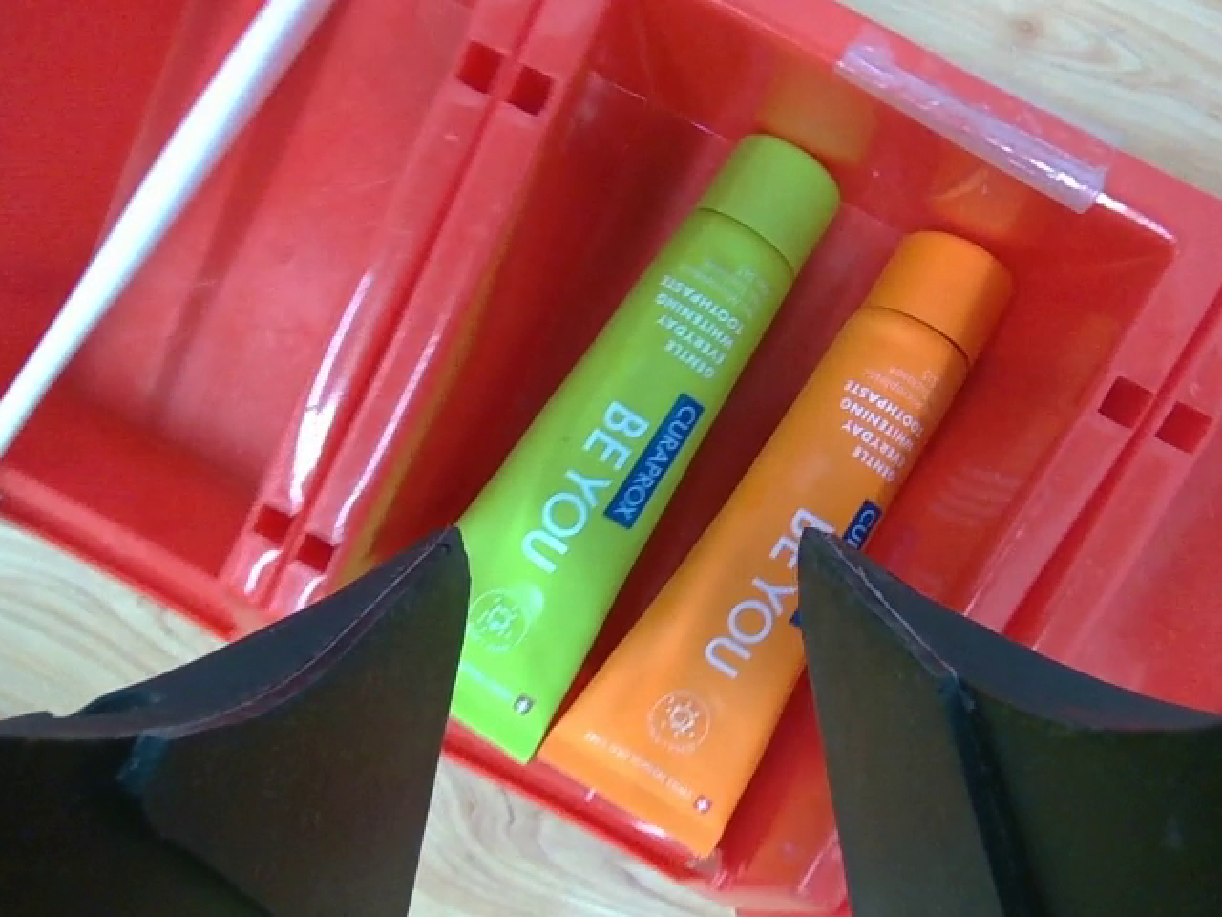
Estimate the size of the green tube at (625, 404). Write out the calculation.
Real span ≈ 14.8 cm
Opposite edges: (454, 715), (773, 138)
Span in pixels = sqrt((773 - 454)^2 + (715 - 138)^2) = 659 px
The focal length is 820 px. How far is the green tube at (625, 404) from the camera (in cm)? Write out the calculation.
Distance from the camera = focal length * real span / span in pixels = 820 * 14.8 / 659 = 18.4 cm
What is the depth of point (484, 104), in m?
0.136
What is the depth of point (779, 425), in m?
0.189
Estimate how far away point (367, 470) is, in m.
0.146
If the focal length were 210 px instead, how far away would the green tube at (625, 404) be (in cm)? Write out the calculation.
Distance from the camera = focal length * real span / span in pixels = 210 * 14.8 / 659 = 4.7 cm
